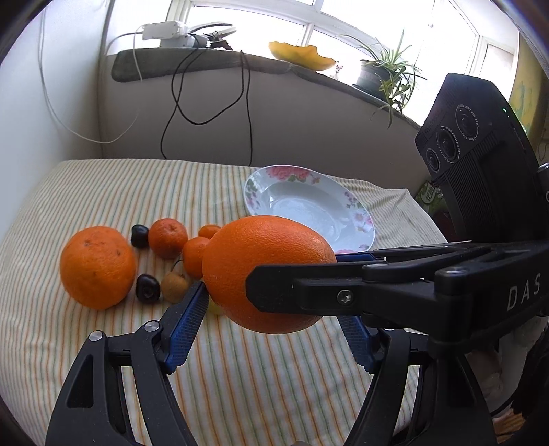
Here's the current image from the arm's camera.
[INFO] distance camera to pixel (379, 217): 35.1 cm
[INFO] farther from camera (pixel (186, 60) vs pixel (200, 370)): pixel (186, 60)
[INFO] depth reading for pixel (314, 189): 31.6 cm
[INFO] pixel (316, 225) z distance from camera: 27.8 cm
